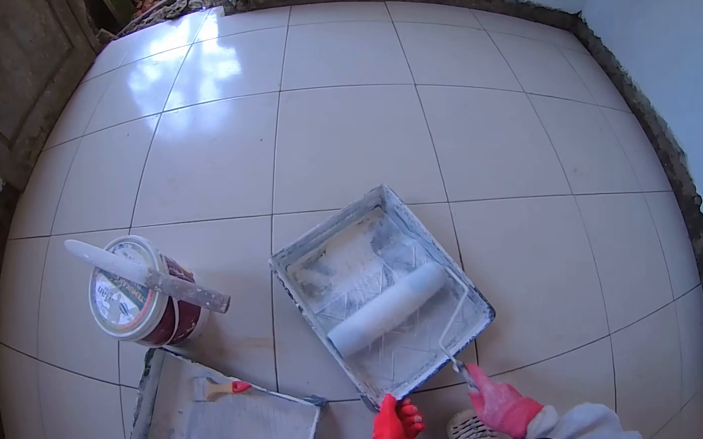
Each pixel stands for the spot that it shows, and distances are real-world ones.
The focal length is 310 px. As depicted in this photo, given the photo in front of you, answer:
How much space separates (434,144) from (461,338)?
1.582 feet

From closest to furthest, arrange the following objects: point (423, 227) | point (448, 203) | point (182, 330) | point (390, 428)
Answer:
point (390, 428) < point (182, 330) < point (423, 227) < point (448, 203)

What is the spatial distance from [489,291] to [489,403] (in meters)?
0.283

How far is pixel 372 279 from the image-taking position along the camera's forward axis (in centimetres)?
59.4

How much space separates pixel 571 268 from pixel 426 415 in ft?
1.605

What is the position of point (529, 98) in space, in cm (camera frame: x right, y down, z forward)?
(59.4, -40.9, 86.2)

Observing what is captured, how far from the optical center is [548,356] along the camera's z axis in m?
0.532

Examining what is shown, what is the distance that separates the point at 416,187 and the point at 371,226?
5.85 inches

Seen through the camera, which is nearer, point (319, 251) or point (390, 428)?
point (390, 428)

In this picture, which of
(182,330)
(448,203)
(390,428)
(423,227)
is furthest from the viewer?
(448,203)

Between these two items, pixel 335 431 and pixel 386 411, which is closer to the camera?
pixel 386 411

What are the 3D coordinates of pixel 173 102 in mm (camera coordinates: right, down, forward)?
(-1737, -1135, 2513)

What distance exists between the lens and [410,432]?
422 mm

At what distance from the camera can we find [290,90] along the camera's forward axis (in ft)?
2.739

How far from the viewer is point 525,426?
0.997ft

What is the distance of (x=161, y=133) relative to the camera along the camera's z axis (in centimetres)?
77.8

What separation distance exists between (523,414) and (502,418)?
3.4cm

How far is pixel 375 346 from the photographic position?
0.534m

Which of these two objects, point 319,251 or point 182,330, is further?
point 319,251

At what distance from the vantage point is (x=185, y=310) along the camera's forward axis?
18.61 inches

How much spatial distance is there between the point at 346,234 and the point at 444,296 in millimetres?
240

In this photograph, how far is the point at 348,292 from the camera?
587 mm

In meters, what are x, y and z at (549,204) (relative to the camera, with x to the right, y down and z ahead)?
(0.516, -0.040, 0.693)
